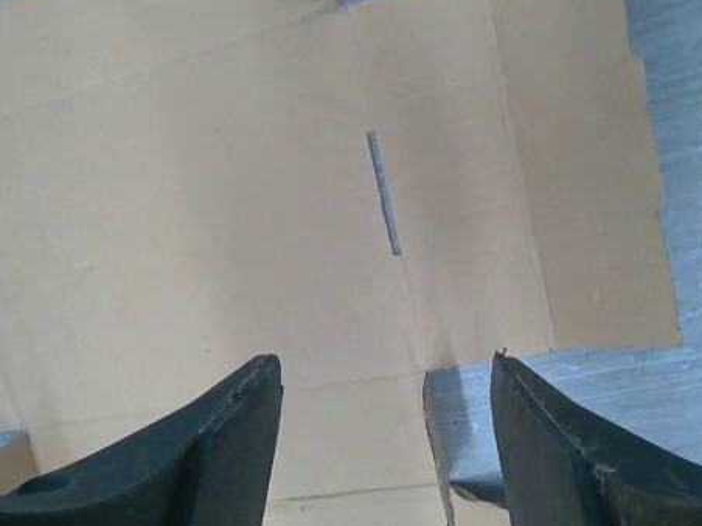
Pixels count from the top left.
est. distance the surface at <123, 472> to the surface at <278, 103>: 25.2 cm
excess range of the surface at <156, 93> relative to the surface at <581, 264>: 5.0 cm
the surface at <123, 472> observed depth: 7.9 cm
estimated depth of the surface at <278, 103>: 30.8 cm
the surface at <123, 498> depth (from camera): 6.6 cm
larger camera distance the surface at <232, 112> or the surface at <677, 20>: the surface at <232, 112>
